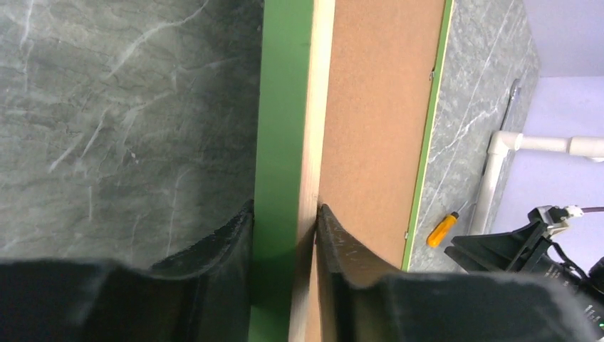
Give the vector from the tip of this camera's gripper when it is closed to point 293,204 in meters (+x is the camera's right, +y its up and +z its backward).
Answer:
(0.003, 0.006, 0.035)

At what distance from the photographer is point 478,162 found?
0.593 m

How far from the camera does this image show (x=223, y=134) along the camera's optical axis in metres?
0.215

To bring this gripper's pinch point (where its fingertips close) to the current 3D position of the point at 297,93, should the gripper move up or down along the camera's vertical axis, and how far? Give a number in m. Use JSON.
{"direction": "up", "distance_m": 0.045}

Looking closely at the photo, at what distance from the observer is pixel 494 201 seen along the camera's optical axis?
2.410 feet

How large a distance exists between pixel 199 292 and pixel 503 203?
94.4 cm

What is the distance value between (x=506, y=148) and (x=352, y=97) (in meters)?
0.515

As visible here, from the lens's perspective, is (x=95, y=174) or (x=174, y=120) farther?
(x=174, y=120)

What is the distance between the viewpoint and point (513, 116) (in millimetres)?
692

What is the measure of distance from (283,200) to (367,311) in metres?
0.074

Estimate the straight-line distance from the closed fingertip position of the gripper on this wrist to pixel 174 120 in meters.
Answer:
0.097

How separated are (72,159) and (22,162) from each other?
19 mm

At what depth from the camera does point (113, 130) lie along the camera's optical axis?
16.9 centimetres

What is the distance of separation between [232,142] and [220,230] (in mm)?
126

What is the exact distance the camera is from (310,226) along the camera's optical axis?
0.127 meters

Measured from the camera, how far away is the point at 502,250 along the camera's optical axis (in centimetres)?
44.1

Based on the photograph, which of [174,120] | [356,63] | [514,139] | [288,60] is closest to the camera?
[288,60]

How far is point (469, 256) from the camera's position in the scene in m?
0.474

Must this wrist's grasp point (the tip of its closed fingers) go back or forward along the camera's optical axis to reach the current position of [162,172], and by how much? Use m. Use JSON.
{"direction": "forward", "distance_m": 0.043}

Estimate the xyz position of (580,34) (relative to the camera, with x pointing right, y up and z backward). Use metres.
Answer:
(0.567, 0.281, -0.620)

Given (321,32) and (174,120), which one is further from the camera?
(174,120)

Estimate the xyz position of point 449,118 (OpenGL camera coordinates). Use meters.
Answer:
(0.224, 0.082, -0.461)

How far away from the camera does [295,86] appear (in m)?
0.108

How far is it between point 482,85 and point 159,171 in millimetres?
541

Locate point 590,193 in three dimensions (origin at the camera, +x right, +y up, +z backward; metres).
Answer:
(0.669, -0.047, -0.702)

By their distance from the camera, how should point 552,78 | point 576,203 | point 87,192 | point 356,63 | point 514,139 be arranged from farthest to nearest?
point 552,78
point 576,203
point 514,139
point 356,63
point 87,192

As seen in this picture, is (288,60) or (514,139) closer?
(288,60)
